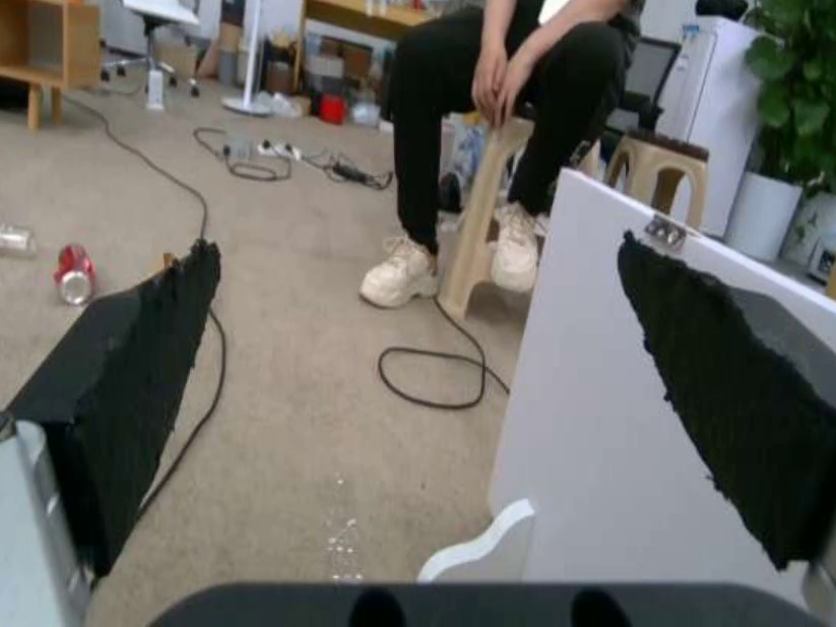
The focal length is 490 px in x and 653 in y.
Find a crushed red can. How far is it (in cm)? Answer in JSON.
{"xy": [75, 277], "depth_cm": 96.3}
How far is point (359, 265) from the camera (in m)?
1.491
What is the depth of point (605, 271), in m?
0.514
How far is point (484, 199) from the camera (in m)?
1.288
